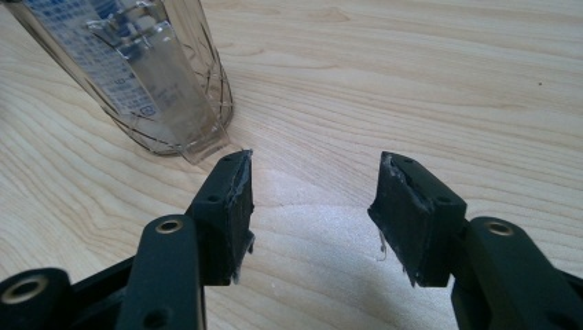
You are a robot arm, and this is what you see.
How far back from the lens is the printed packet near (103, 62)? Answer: 0.126 m.
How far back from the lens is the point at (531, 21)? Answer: 0.207 m.
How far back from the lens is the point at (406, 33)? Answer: 0.222 m.
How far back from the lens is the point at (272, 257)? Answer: 0.136 m.
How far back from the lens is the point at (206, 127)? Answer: 0.168 m.
